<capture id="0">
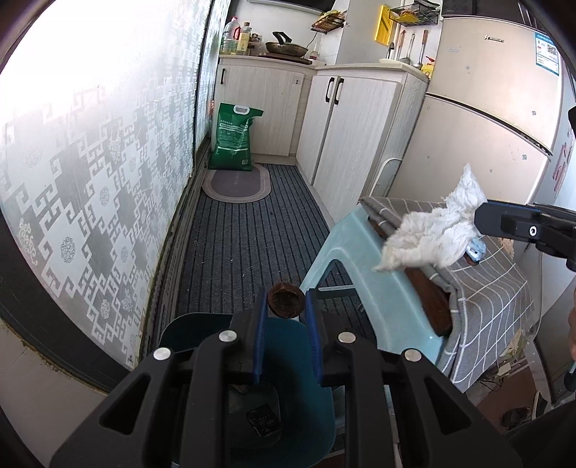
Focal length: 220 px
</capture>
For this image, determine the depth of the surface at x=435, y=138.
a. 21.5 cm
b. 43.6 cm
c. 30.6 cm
b.
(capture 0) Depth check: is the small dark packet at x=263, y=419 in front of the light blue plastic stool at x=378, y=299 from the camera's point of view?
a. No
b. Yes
a.
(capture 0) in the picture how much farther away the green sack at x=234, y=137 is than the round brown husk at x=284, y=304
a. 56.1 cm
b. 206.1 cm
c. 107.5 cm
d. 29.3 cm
c.
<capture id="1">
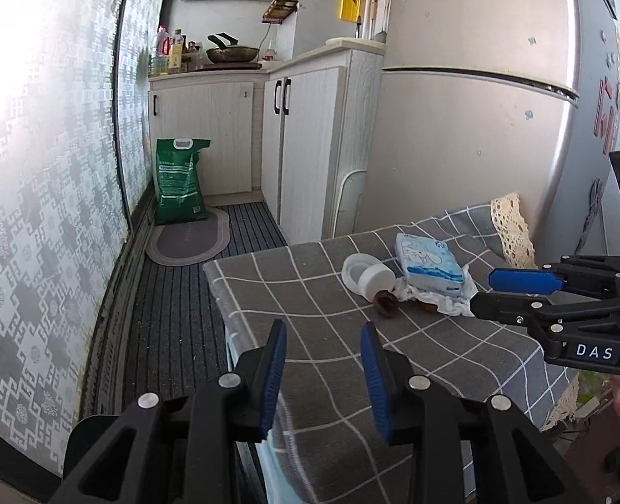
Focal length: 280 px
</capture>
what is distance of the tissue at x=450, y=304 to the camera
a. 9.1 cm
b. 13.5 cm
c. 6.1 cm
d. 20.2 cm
d.
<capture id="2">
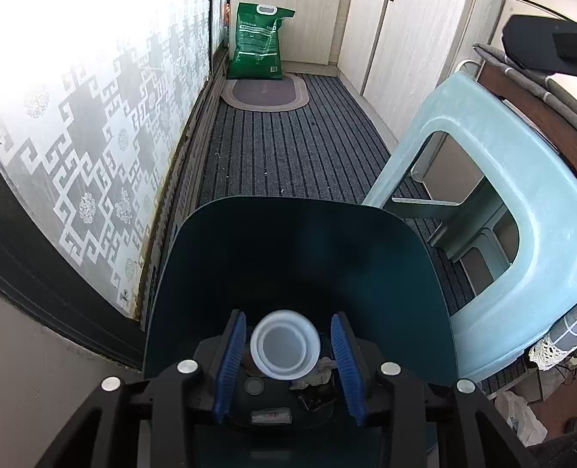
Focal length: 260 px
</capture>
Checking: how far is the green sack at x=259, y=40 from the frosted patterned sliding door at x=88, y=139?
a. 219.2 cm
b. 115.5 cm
b.
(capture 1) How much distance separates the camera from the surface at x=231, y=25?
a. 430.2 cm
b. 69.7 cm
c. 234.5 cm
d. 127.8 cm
d.
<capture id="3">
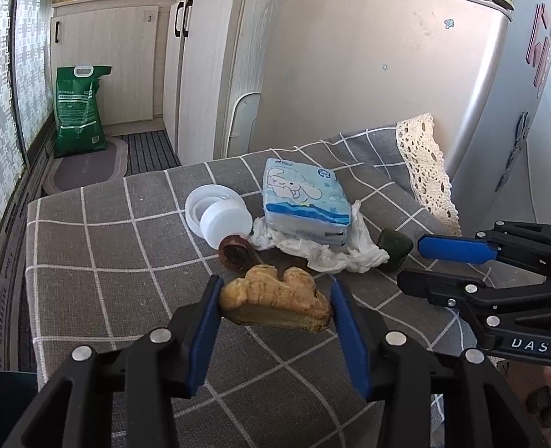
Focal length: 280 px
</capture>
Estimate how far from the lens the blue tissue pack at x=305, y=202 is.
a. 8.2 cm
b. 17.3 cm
b.
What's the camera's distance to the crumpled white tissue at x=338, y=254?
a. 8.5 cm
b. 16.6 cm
b.
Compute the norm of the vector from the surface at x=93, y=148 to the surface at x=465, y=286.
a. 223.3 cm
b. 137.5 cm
b.
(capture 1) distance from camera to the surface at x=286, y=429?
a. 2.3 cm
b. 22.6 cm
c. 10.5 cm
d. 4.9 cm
c.
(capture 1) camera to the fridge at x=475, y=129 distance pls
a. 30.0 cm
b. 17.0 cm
a.
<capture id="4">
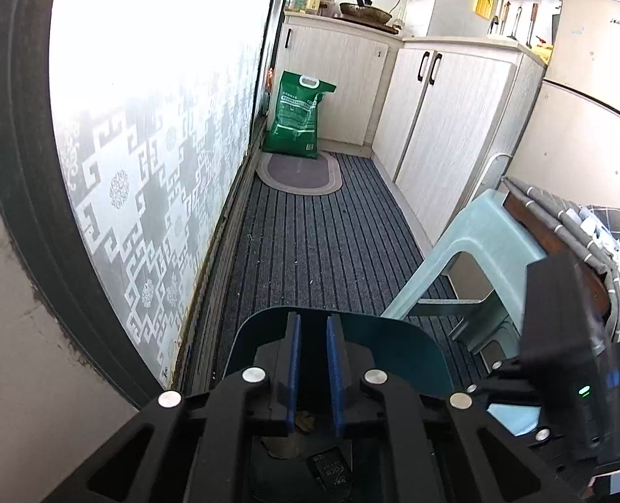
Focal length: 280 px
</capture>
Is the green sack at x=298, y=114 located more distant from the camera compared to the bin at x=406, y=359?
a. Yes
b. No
a.
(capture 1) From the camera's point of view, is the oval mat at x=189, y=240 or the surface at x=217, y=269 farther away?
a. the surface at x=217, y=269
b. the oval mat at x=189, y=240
b.
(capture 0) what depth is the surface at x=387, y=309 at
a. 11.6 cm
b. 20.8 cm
b.
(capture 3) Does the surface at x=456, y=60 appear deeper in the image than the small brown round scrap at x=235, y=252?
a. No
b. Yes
b.
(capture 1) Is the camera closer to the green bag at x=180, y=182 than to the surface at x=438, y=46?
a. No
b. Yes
a.
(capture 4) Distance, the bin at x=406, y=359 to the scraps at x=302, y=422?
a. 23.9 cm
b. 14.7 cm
a.
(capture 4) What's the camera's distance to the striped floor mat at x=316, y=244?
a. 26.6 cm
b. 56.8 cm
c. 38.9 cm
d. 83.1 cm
d.
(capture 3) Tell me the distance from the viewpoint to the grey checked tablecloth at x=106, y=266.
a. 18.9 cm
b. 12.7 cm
b.
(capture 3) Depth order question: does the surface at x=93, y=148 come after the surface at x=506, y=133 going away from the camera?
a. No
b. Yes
b.
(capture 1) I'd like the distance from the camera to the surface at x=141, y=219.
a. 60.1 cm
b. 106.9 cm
b.
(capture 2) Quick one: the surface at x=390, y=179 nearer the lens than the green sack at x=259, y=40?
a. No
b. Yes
b.
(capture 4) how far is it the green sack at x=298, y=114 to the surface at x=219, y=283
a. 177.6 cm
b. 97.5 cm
b.
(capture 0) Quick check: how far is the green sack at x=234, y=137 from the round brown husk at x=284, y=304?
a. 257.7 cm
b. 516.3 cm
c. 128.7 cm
c.
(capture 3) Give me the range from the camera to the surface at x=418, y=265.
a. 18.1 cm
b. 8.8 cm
a.
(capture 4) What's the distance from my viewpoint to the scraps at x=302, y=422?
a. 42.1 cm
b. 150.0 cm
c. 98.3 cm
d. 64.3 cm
a.
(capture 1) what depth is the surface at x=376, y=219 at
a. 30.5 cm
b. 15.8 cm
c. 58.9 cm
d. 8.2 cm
c.
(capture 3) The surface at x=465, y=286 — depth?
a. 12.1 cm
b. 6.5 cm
a.
